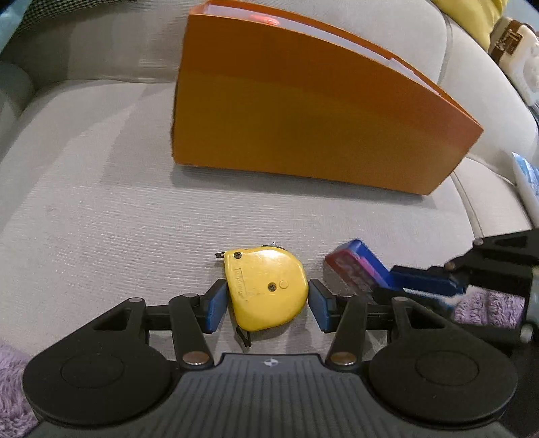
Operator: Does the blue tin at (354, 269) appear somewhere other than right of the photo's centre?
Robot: No.
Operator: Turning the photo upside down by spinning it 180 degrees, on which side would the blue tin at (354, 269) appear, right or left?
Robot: Left.
